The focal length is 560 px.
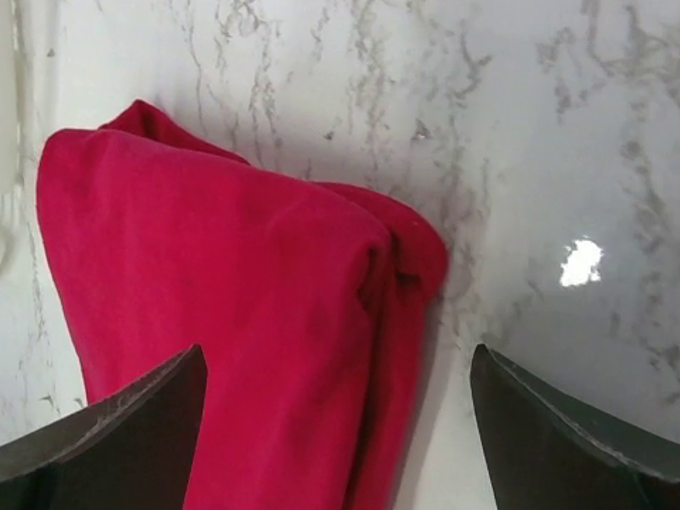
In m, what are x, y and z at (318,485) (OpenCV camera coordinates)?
(-0.006, 0.067, 0.158)

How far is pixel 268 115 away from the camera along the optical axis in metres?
0.209

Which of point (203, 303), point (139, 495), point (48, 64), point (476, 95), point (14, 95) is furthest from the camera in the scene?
point (14, 95)

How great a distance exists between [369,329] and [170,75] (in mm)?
169

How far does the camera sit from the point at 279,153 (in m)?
0.206

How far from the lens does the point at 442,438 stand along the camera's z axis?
0.163 m

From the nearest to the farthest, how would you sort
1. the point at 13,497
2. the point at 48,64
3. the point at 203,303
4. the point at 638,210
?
the point at 13,497 < the point at 638,210 < the point at 203,303 < the point at 48,64

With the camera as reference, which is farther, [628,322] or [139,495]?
[628,322]

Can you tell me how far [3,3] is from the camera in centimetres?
37.2

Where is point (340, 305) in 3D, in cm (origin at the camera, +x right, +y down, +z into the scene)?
(0.0, 1.3, 14.5)

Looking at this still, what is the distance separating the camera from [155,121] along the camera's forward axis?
0.818 feet

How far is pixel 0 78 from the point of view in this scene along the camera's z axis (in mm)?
377

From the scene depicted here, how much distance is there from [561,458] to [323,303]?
75 millimetres

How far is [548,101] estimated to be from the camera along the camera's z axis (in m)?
0.135

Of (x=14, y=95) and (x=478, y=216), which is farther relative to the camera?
(x=14, y=95)

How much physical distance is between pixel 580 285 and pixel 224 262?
4.11 inches

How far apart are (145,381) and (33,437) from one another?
30 millimetres

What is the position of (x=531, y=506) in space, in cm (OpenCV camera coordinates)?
(3.6, 4.8, 10.1)

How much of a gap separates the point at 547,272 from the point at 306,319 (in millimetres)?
64

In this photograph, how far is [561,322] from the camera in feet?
0.444

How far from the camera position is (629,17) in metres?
0.121

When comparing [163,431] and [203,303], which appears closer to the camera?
[163,431]

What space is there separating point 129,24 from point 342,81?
153 millimetres
